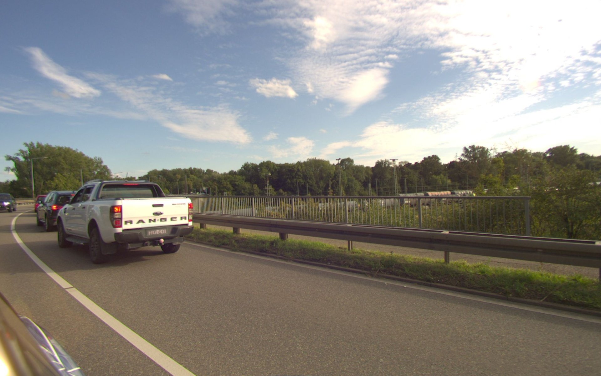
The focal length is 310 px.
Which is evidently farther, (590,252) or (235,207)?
(235,207)

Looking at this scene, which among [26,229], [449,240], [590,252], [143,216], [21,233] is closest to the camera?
[590,252]

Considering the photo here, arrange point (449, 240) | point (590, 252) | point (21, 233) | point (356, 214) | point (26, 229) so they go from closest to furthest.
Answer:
point (590, 252)
point (449, 240)
point (356, 214)
point (21, 233)
point (26, 229)

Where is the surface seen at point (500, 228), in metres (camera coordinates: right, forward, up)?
(4.78, 7.29, -0.95)

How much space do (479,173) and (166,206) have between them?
1098cm

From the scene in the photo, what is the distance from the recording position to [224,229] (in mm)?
9617

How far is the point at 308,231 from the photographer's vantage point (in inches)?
279

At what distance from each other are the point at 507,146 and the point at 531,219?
571cm

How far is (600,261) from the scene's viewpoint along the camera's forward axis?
3954mm

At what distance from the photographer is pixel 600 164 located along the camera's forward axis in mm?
6806

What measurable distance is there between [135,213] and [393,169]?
217 ft

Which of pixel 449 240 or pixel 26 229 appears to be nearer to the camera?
pixel 449 240

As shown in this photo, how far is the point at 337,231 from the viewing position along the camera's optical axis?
6.61 metres

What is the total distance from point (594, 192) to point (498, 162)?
559 centimetres

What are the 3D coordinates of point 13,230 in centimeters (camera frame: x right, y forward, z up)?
(-1211, 1341, -180)

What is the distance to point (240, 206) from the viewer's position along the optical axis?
13.8m

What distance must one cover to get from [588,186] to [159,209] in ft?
30.6

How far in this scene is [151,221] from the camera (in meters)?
6.51

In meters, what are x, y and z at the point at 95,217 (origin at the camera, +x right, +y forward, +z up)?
(-4.18, 6.50, -0.62)

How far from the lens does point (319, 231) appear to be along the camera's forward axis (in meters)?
6.89

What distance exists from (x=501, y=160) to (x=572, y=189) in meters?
5.02

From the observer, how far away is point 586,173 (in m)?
6.80
